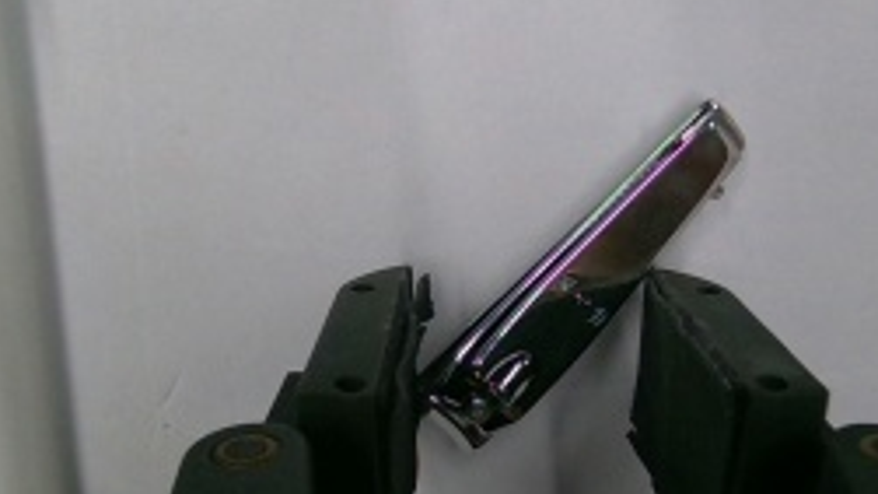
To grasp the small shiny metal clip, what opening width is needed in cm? approx. 1.2 centimeters
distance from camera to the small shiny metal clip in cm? approx. 10.1 centimeters
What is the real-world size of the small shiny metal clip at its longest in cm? approx. 5.6 centimeters
